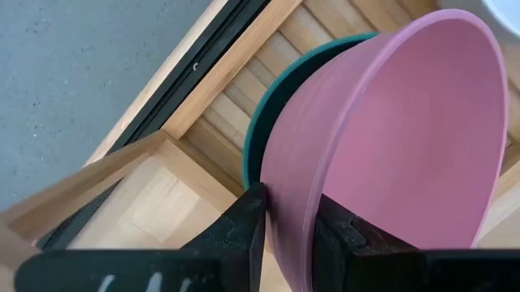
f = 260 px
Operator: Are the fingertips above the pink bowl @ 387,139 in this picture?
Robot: no
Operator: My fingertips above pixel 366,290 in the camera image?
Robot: yes
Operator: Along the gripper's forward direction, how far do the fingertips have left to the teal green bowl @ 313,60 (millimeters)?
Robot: 70 millimeters
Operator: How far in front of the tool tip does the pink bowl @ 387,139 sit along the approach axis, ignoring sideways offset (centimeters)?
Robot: 5.8 centimeters
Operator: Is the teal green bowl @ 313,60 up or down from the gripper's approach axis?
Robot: up
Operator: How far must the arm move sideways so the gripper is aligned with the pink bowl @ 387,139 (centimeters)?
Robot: right by 6.7 centimeters
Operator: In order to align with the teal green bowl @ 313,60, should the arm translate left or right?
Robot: right
